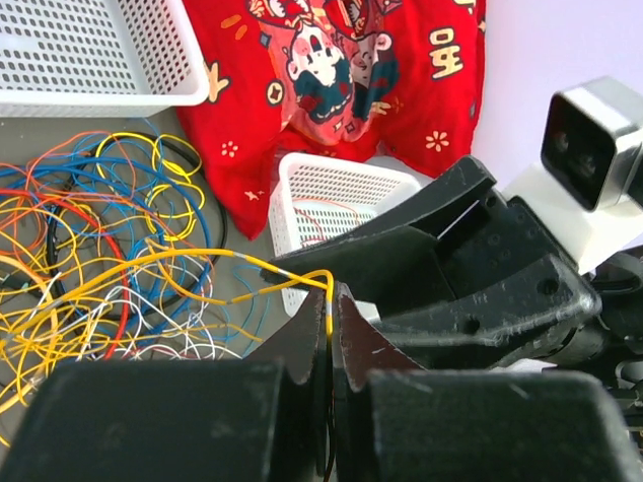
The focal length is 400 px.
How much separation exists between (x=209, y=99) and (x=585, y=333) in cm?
50.3

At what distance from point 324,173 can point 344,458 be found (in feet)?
1.95

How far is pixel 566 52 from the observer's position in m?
0.63

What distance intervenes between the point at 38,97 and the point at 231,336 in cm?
34.7

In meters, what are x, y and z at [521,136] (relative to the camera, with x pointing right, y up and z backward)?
(0.364, 0.190, -0.710)

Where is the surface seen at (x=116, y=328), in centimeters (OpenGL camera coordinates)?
(-23.3, -9.9, -44.9)

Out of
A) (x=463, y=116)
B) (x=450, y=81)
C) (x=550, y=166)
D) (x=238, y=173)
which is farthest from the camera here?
(x=463, y=116)

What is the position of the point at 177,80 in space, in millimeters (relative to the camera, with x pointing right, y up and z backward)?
(-191, 214, -528)

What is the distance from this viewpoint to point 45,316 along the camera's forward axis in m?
0.40

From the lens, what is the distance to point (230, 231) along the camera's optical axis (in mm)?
593

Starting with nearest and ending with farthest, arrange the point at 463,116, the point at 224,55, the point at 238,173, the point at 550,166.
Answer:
the point at 550,166 < the point at 224,55 < the point at 238,173 < the point at 463,116

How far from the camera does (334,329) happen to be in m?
0.10

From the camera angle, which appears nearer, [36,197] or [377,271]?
[377,271]

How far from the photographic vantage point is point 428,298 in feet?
0.68

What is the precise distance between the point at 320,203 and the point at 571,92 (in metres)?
0.58

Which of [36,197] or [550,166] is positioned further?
[36,197]

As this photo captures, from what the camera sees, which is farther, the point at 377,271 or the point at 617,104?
the point at 377,271

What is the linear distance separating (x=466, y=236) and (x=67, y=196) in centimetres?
43.5

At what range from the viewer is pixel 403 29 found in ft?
2.06

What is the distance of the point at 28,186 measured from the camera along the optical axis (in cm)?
43.2

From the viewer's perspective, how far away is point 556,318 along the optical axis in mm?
144

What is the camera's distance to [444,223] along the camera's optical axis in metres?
0.20

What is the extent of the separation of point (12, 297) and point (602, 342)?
0.51 meters
